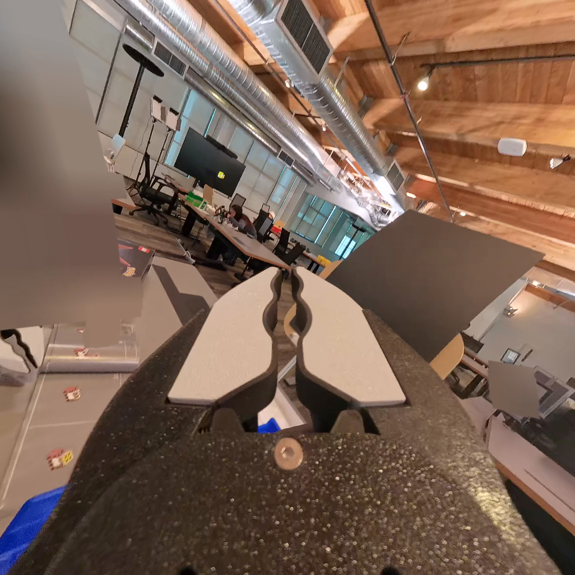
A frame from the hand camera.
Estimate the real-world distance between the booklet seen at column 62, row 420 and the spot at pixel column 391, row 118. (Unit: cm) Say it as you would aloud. Four hundred fifty-four centimetres.
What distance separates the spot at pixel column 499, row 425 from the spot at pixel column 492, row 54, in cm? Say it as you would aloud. Three hundred twenty-two centimetres.
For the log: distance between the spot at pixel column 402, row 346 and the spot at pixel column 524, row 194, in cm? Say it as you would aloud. Four hundred eighty-two centimetres.
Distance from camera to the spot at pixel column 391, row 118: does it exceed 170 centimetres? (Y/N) Y.
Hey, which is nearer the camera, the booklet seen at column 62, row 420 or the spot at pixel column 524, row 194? The booklet seen at column 62, row 420.
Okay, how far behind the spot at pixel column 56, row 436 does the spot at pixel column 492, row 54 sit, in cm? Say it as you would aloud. One hundred ninety-six centimetres.
